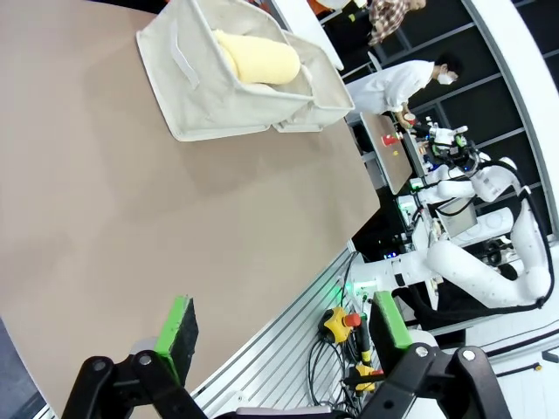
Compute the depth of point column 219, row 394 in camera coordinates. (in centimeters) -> 51.0 centimeters
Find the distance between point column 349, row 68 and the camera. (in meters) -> 3.832 meters
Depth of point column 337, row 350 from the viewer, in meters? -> 0.872 meters
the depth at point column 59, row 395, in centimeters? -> 20.9 centimeters
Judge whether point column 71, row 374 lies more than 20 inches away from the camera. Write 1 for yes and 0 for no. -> 0
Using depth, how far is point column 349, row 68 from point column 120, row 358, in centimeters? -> 427.3 centimeters
